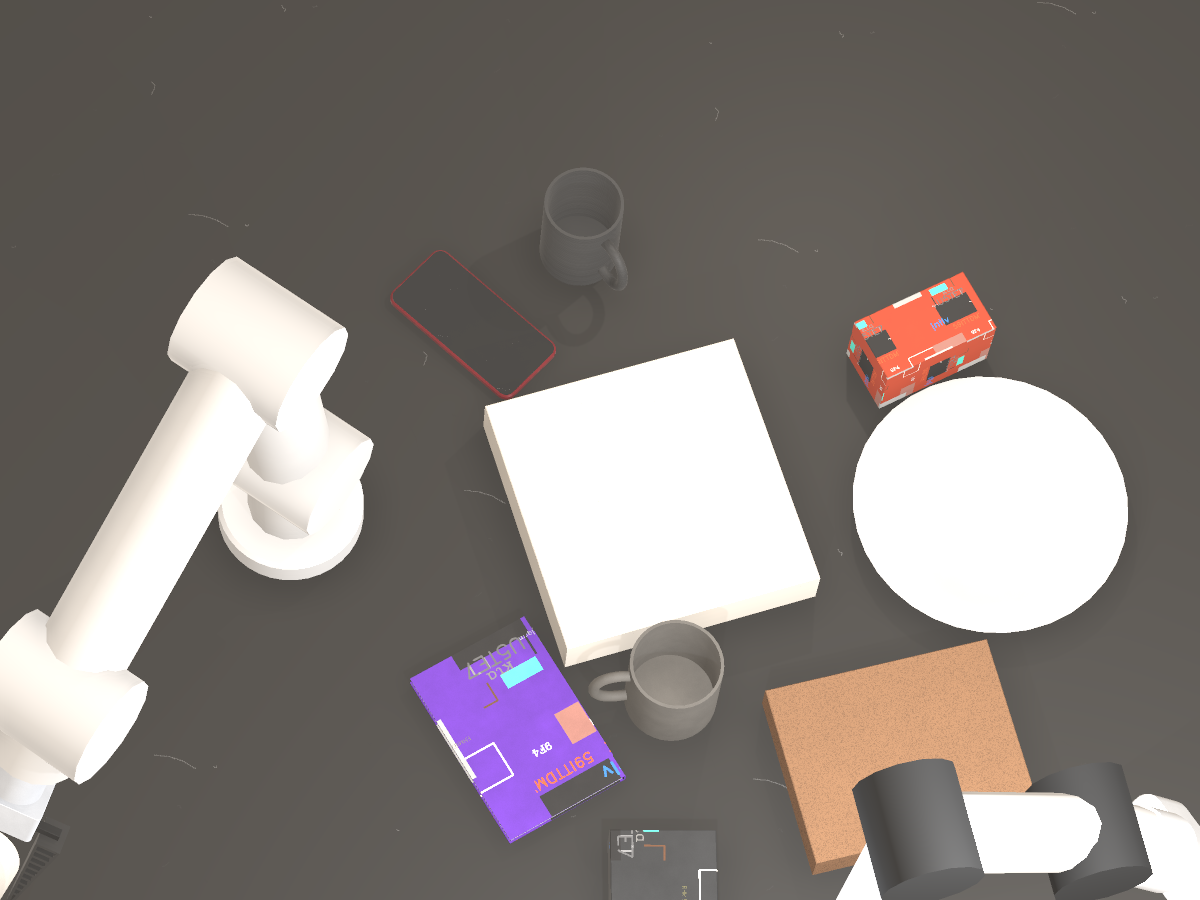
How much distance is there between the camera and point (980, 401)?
14.618 ft

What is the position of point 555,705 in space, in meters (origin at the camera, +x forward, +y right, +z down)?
(4.315, -0.041, 0.237)

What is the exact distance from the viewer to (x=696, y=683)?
170.82 inches

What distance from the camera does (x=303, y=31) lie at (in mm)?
4587

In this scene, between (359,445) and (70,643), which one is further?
(359,445)

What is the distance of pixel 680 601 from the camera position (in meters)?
4.321

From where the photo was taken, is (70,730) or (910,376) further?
(910,376)

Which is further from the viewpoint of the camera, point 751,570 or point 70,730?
point 751,570

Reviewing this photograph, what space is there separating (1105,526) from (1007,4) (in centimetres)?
57.3

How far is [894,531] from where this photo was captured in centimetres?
440.4

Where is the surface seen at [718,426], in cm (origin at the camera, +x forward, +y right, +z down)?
(439.3, 11.2, -2.2)

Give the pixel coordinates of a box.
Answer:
(921, 339)

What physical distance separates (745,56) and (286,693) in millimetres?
808

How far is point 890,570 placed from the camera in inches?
172.37

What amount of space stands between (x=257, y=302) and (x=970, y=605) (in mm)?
840

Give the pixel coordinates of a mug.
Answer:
(583, 229)

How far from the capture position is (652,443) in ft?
14.377

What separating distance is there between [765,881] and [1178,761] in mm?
408

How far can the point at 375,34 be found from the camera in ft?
15.060
